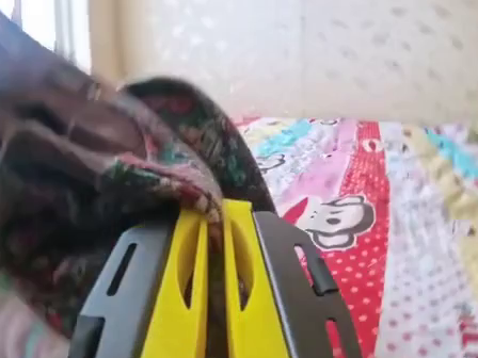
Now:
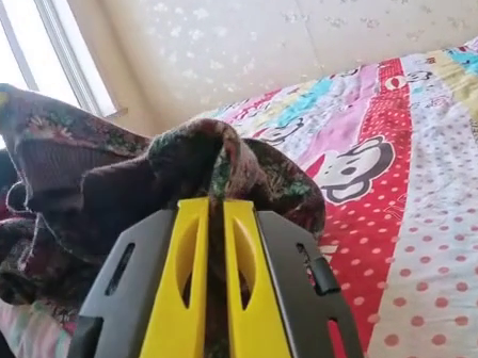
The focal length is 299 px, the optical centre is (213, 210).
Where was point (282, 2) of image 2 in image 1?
[288, 37]
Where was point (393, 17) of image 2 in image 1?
[384, 85]
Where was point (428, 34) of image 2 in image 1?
[411, 109]
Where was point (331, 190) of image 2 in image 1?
[317, 235]
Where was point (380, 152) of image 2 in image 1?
[363, 211]
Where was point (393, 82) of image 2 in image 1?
[370, 144]
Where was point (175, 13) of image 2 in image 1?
[183, 12]
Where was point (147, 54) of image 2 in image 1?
[141, 42]
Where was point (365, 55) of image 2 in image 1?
[347, 110]
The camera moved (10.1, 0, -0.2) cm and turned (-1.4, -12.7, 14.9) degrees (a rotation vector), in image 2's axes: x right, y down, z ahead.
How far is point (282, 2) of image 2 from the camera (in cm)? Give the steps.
In image 1: (288, 37)
Lens distortion: too large to triangulate
Estimated depth ≈ 145.5 cm
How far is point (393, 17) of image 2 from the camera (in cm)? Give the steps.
In image 1: (384, 85)
Lens distortion: too large to triangulate
Estimated depth ≈ 119.7 cm
